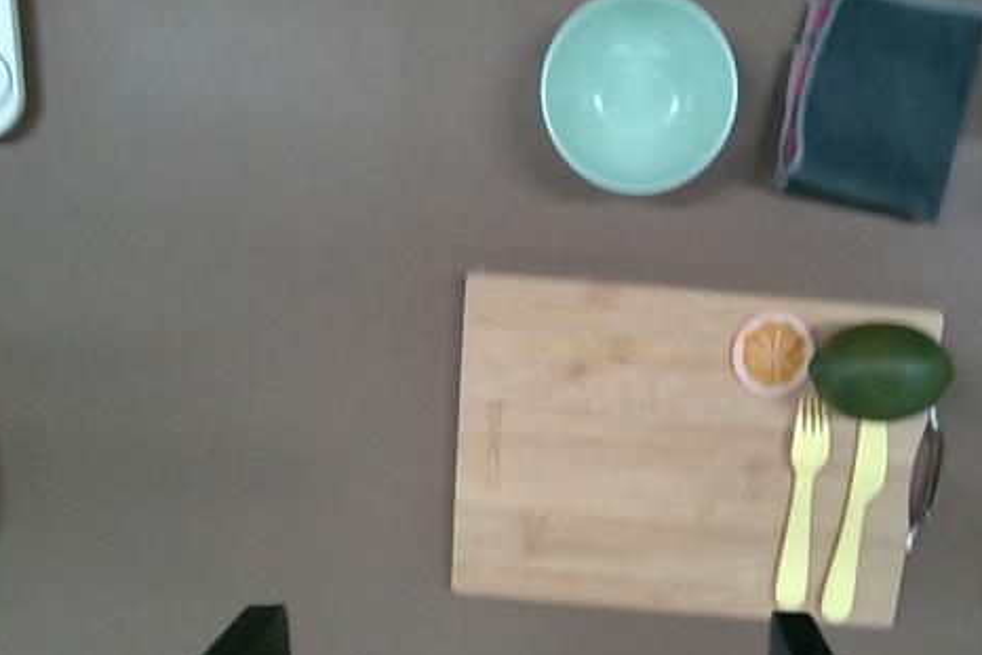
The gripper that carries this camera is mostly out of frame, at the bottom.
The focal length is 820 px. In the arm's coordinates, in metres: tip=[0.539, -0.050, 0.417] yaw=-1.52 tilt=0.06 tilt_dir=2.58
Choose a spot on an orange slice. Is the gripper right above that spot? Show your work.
Orange slice: pixel (770, 352)
Going straight down, the gripper lands at: (588, 326)
Offset right in the picture ≈ 0.123 m
Offset up in the picture ≈ -0.019 m
Picture right, in the arm's axes = (cos(yaw), sin(yaw)) = (cos(-1.52), sin(-1.52)) = (0.051, -0.999)
Picture up, in the arm's axes = (-sin(yaw), cos(yaw)) = (0.999, 0.051)
Move = offset right × picture right + offset up × picture up = 0.123 × (0.051, -0.999) + (-0.019) × (0.999, 0.051) = (-0.013, -0.124) m
New position = tip + move = (0.539, -0.050) + (-0.013, -0.124) = (0.526, -0.174) m
Distance to move = √((-0.013)² + (-0.124)²) = 0.125 m
Lined up (within 0.02 m)? 0.125 ≥ 0.02, so no
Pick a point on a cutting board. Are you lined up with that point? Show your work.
Cutting board: pixel (624, 477)
Going straight down, the gripper lands at: (588, 326)
Offset right in the picture ≈ 0.023 m
Offset up in the picture ≈ -0.109 m
Picture right, in the arm's axes = (cos(yaw), sin(yaw)) = (cos(-1.52), sin(-1.52)) = (0.051, -0.999)
Picture up, in the arm's axes = (-sin(yaw), cos(yaw)) = (0.999, 0.051)
Move = offset right × picture right + offset up × picture up = 0.023 × (0.051, -0.999) + (-0.109) × (0.999, 0.051) = (-0.108, -0.029) m
New position = tip + move = (0.539, -0.050) + (-0.108, -0.029) = (0.431, -0.079) m
Distance to move = √((-0.108)² + (-0.029)²) = 0.112 m
Lined up (within 0.02 m)? 0.112 ≥ 0.02, so no
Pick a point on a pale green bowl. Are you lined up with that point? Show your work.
Pale green bowl: pixel (639, 93)
Going straight down, the gripper lands at: (588, 326)
Offset right in the picture ≈ 0.036 m
Offset up in the picture ≈ 0.153 m
Picture right, in the arm's axes = (cos(yaw), sin(yaw)) = (cos(-1.52), sin(-1.52)) = (0.051, -0.999)
Picture up, in the arm's axes = (-sin(yaw), cos(yaw)) = (0.999, 0.051)
Move = offset right × picture right + offset up × picture up = 0.036 × (0.051, -0.999) + 0.153 × (0.999, 0.051) = (0.155, -0.028) m
New position = tip + move = (0.539, -0.050) + (0.155, -0.028) = (0.694, -0.078) m
Distance to move = √(0.155² + (-0.028)²) = 0.158 m
Lined up (within 0.02 m)? 0.158 ≥ 0.02, so no
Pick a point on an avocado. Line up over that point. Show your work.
Avocado: pixel (877, 371)
Going straight down, the gripper lands at: (588, 326)
Offset right in the picture ≈ 0.180 m
Offset up in the picture ≈ -0.021 m
Picture right, in the arm's axes = (cos(yaw), sin(yaw)) = (cos(-1.52), sin(-1.52)) = (0.051, -0.999)
Picture up, in the arm's axes = (-sin(yaw), cos(yaw)) = (0.999, 0.051)
Move = offset right × picture right + offset up × picture up = 0.180 × (0.051, -0.999) + (-0.021) × (0.999, 0.051) = (-0.012, -0.181) m
New position = tip + move = (0.539, -0.050) + (-0.012, -0.181) = (0.527, -0.231) m
Distance to move = √((-0.012)² + (-0.181)²) = 0.181 m
Lined up before moving (within 0.02 m)? 0.181 ≥ 0.02, so no
